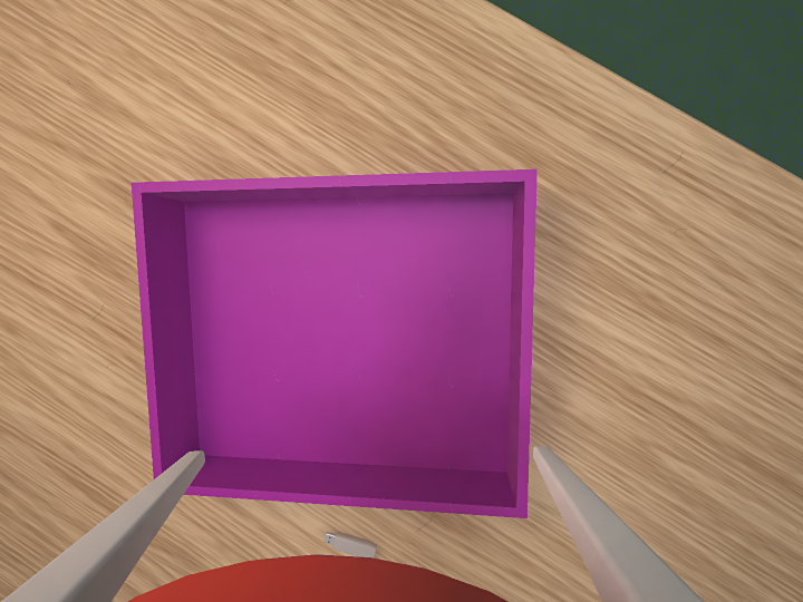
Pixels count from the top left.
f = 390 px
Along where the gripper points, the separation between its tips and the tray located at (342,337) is 6.0 in.
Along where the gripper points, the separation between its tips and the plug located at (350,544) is 5.0 in.
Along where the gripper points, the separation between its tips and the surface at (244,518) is 5.7 in.
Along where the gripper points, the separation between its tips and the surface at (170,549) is 5.8 in.
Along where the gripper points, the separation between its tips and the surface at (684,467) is 4.5 in.
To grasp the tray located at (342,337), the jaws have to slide left.
